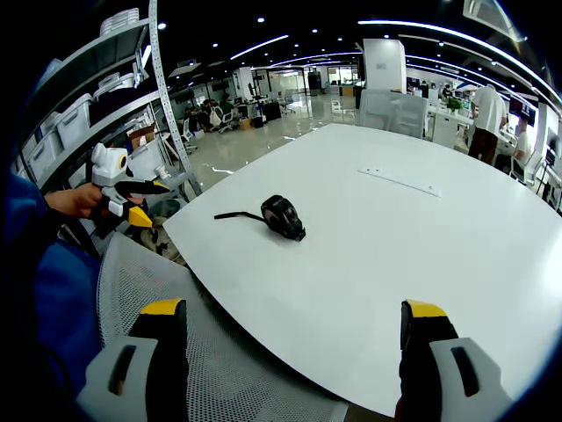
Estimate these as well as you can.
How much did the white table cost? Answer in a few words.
Can't tell from the photo.
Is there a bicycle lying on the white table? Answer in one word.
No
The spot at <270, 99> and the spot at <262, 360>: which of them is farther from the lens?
spot at <270, 99>
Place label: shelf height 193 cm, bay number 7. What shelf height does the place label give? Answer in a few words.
193 cm
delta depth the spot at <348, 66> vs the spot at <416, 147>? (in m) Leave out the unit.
3.99
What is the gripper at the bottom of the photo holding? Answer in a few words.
Nothing, it's empty.
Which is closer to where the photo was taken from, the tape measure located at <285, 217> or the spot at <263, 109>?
tape measure located at <285, 217>
